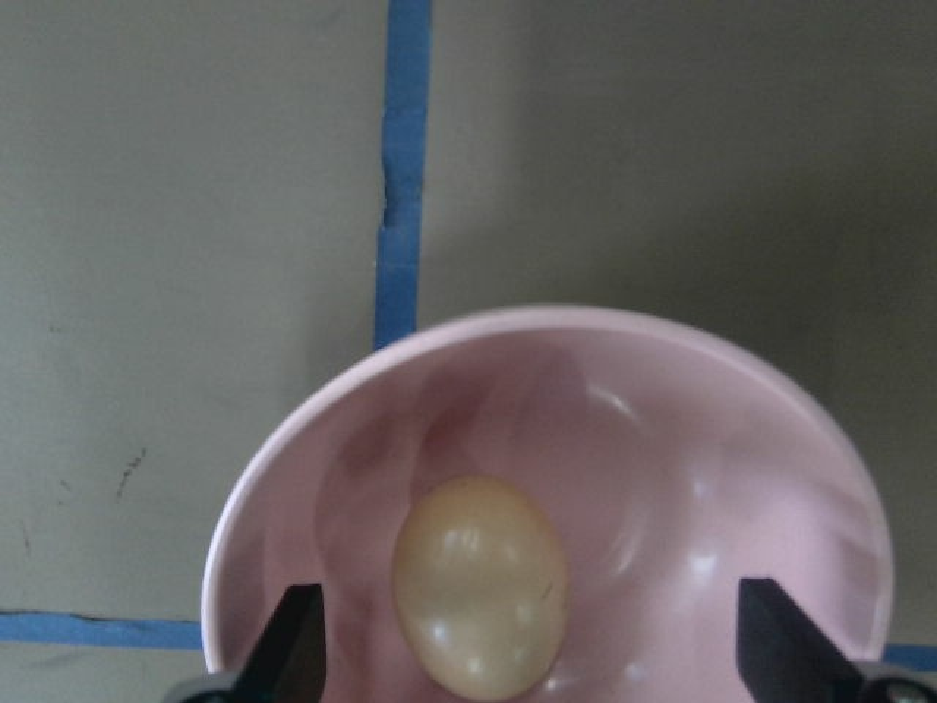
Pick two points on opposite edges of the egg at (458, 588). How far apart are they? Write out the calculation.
Real span ~ 4.2 cm
Edges: (393, 588), (567, 588)
Span in the image = 567 - 393 = 174 px
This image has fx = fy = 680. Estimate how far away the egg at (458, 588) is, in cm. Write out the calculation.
Depth = focal length * real span / span in the image = 680 * 4.2 / 174 = 16.4 cm
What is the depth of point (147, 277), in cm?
16.6
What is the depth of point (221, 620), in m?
0.133
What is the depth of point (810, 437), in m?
0.125
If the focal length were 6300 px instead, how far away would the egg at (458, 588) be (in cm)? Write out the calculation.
Depth = focal length * real span / span in the image = 6300 * 4.2 / 174 = 152.1 cm
